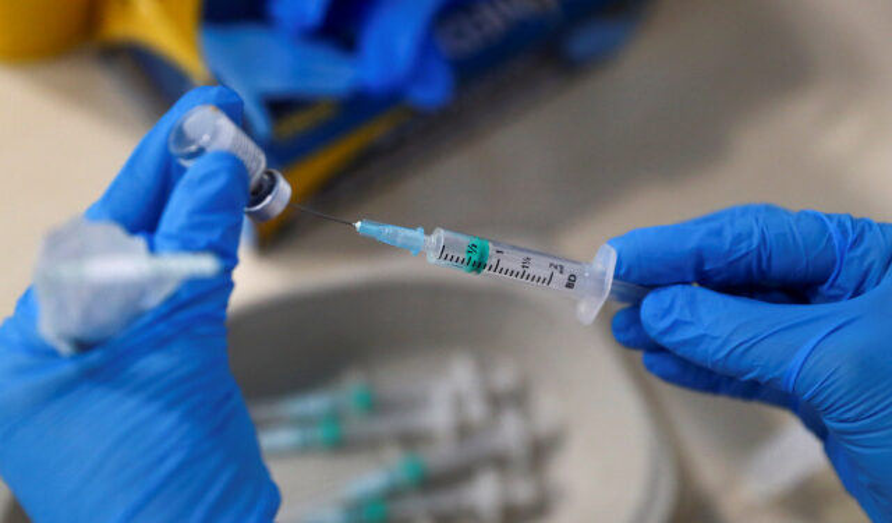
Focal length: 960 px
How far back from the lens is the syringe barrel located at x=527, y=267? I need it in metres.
0.241
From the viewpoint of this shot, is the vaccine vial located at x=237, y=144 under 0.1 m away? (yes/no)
no
